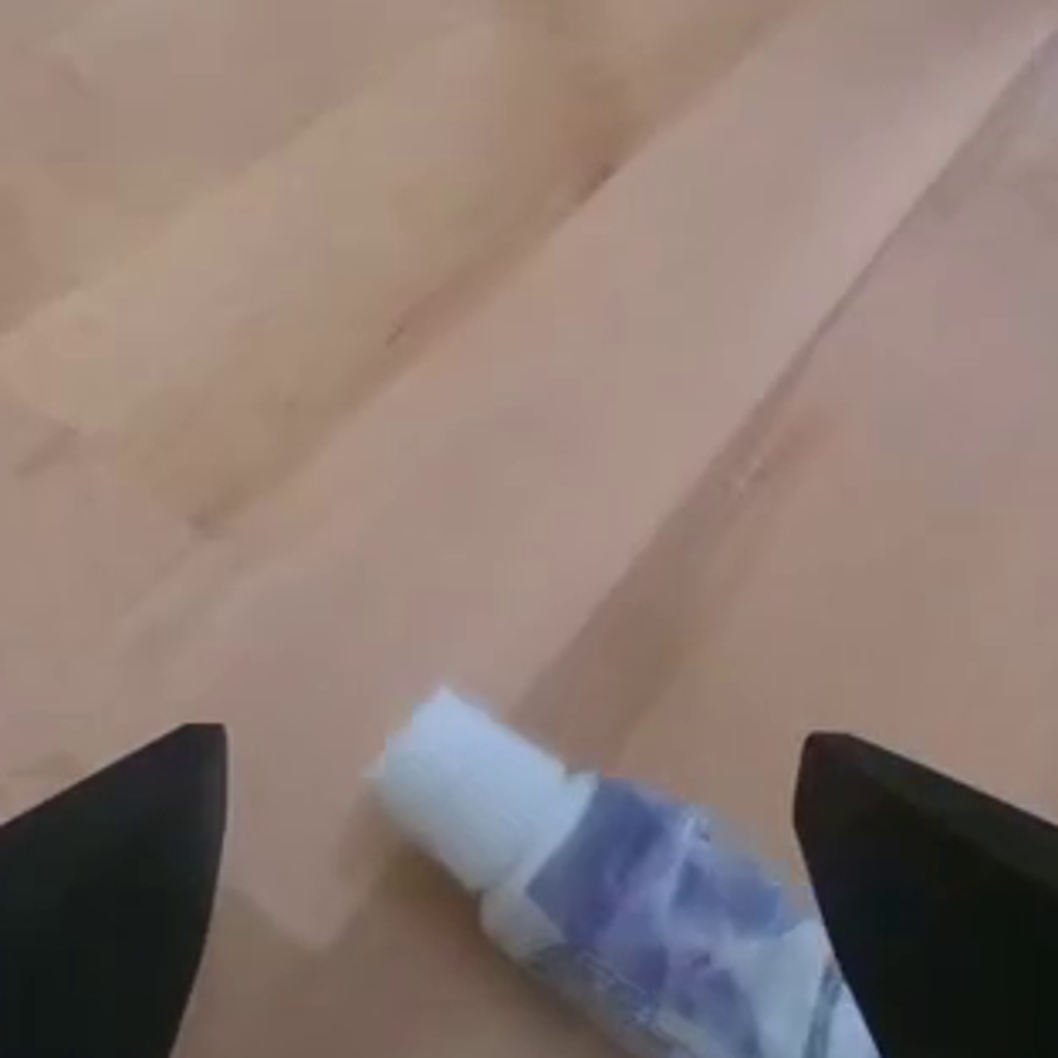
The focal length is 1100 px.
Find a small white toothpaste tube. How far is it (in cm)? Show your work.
Pixel: (660, 931)
Edge pixels: (605, 1029), (750, 851)
Apparent span = √((750 - 605)² + (1029 - 851)²) = 230 px
Real span ≈ 2.6 cm
Depth = focal length × real span / apparent span = 1100 × 2.6 / 230 = 12.4 cm
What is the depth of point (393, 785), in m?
0.127
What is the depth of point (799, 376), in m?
0.183
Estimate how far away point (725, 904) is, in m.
0.121
